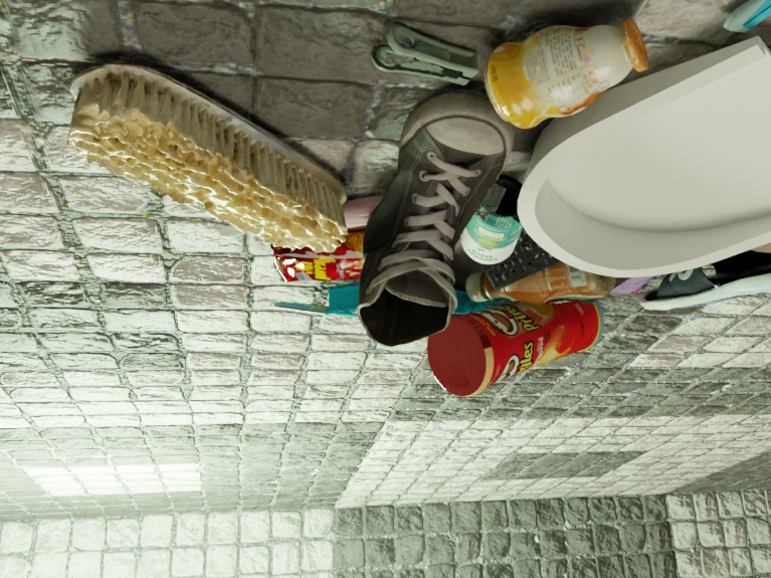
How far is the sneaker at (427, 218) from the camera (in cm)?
75.5
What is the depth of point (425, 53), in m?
0.64
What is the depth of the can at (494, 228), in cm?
86.6
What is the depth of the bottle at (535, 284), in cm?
96.7
